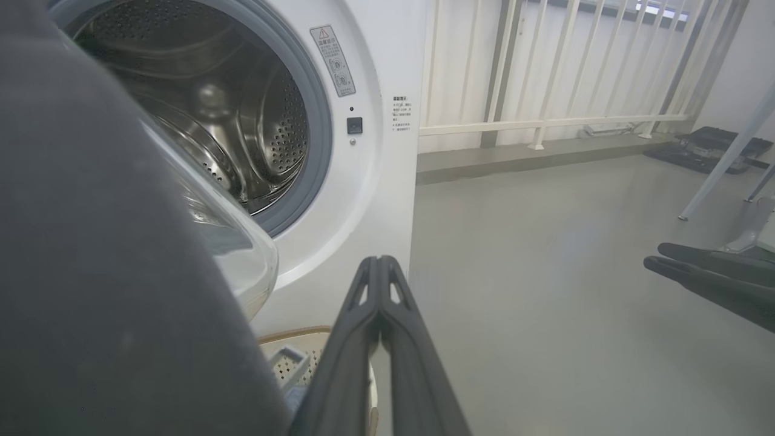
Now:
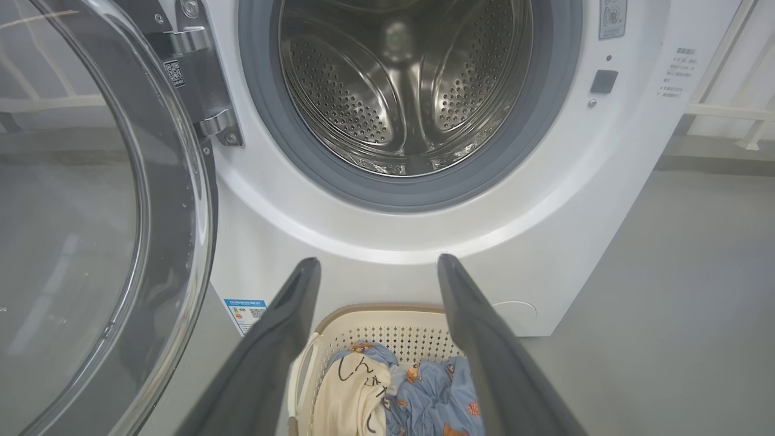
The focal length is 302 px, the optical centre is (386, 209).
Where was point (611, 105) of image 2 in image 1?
[366, 141]
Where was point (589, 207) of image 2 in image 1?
[380, 217]
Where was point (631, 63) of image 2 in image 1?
[369, 110]
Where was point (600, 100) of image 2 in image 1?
[358, 139]
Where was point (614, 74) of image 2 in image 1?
[359, 119]
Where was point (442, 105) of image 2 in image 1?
[271, 151]
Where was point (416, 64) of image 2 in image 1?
[235, 118]
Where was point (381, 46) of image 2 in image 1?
[195, 107]
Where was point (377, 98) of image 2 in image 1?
[204, 152]
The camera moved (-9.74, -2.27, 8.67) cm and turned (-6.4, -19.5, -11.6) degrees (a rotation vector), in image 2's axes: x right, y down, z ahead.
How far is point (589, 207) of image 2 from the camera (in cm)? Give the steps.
In image 1: (380, 217)
Lens distortion: small
Corrected for the turn = (380, 217) rotated by (6.4, 19.5, 11.6) degrees = (488, 192)
Shift in x = 488 - 589 = -101 px
Pixels from centre = 488 - 386 = 102 px
Depth = (focal length × move right - pixels from centre × move ahead) / shift = (302 × (-9.74) - 102 × 8.67) / (-101) = (-2941.48 - 884.34) / (-101) = -3825.82 / (-101) = 37.9 cm
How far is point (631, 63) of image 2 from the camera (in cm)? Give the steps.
In image 1: (369, 110)
Lens distortion: too large to triangulate
Depth ≈ 28.1 cm
